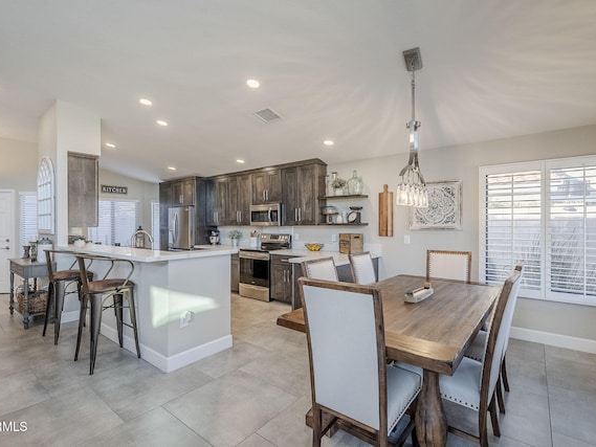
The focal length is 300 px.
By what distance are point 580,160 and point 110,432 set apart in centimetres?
480

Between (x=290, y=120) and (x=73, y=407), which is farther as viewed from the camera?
(x=290, y=120)

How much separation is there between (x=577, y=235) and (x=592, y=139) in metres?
1.01

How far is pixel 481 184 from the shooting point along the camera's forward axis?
12.5 feet

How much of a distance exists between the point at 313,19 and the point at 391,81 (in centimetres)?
98

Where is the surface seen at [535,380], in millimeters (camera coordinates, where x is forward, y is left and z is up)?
(2664, -2035, -1350)

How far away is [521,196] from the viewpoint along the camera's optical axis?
11.8ft

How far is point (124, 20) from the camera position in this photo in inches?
90.7

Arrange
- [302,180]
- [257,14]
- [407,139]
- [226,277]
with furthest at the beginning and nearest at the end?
[302,180]
[407,139]
[226,277]
[257,14]

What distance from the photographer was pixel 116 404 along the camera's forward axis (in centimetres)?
217

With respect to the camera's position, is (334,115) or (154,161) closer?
(334,115)

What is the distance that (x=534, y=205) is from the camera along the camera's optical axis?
11.5 ft

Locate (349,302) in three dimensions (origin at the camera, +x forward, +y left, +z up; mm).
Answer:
(1392, -233, -361)

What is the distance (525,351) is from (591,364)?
0.49 m

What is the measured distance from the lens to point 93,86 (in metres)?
3.39

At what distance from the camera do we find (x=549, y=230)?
3.42 meters

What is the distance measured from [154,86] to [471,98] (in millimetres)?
3254

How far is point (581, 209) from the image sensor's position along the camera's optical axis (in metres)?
3.25

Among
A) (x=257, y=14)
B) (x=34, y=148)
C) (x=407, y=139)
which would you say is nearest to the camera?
(x=257, y=14)

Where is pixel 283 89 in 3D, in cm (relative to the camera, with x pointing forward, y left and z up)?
(305, 15, 136)

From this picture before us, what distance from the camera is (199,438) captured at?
6.09ft

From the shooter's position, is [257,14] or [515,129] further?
[515,129]

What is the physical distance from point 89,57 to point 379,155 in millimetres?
3745
